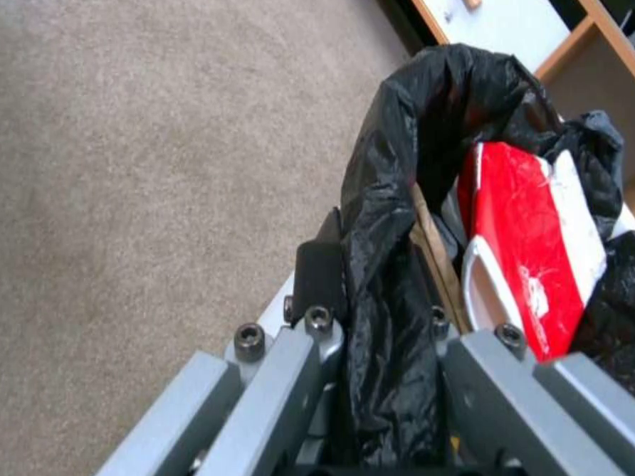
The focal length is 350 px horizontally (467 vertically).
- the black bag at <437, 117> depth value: 0.153 meters
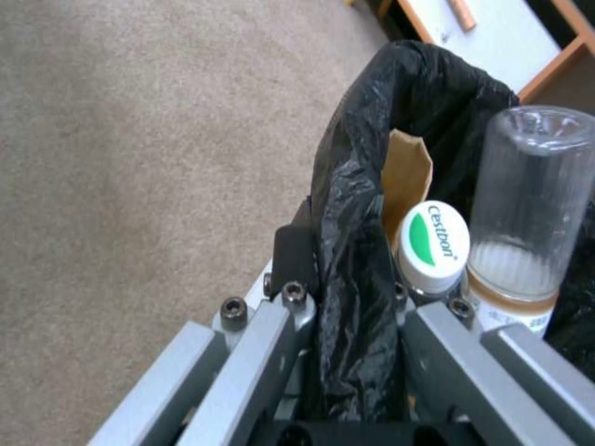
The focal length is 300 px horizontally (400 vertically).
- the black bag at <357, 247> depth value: 0.100 meters
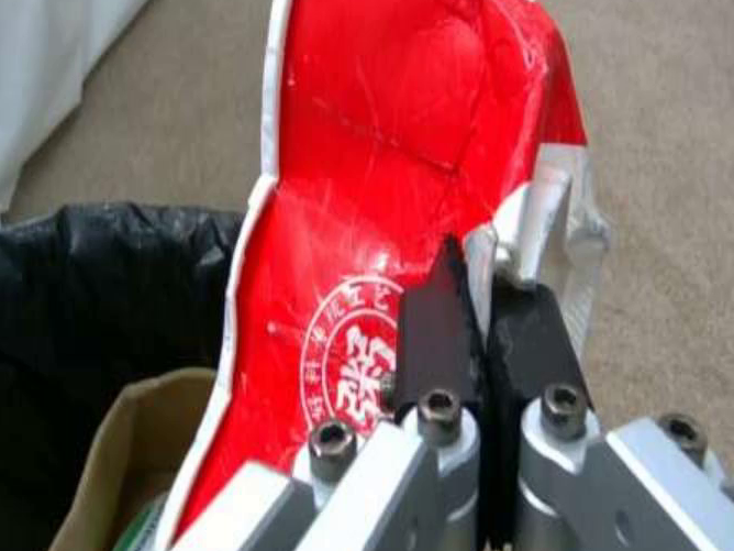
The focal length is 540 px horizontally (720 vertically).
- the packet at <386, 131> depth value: 0.133 meters
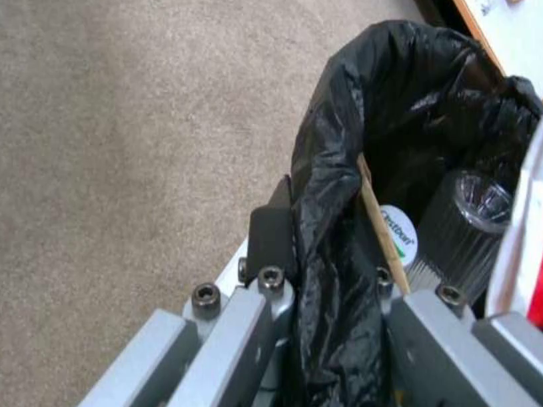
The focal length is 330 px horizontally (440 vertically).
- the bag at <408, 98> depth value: 0.164 meters
